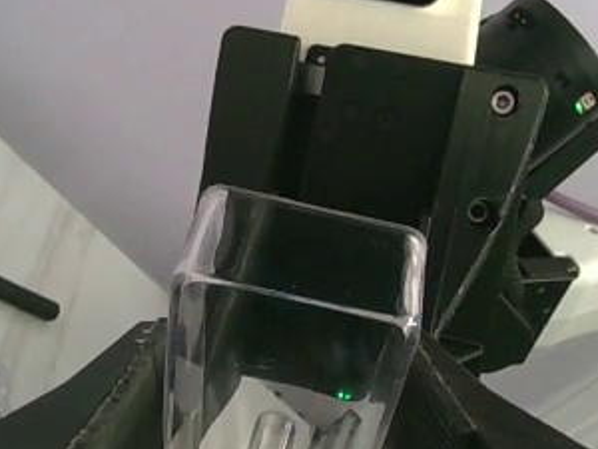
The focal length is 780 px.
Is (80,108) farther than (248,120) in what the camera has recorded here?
Yes

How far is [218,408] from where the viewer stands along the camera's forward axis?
133 mm

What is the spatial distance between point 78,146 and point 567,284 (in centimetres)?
62.7

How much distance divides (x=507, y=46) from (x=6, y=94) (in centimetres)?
69.7

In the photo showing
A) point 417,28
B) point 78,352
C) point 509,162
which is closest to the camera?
point 509,162

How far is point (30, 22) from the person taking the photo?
83.8cm

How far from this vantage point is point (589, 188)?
797 mm

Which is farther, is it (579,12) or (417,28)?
(579,12)

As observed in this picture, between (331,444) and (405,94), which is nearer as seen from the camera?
(331,444)

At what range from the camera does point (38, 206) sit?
779 mm

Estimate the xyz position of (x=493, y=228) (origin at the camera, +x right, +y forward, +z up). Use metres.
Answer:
(0.052, 0.211, -0.001)

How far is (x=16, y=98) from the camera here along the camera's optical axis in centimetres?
85.6

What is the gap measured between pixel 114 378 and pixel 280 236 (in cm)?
3.4

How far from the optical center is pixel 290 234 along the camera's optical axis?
0.413 ft

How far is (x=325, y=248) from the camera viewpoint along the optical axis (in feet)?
0.410

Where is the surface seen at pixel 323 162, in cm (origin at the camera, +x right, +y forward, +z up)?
(0.7, 23.0, 1.8)

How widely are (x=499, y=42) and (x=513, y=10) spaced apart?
0.62 inches

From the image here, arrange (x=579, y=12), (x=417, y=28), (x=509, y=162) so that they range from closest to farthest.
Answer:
(x=509, y=162), (x=417, y=28), (x=579, y=12)

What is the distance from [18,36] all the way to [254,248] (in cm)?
80.6

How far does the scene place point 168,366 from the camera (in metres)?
0.130

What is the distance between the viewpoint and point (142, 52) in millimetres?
820

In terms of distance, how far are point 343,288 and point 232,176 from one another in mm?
102

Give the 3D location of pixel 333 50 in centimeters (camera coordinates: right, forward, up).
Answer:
(1.0, 22.8, 5.0)
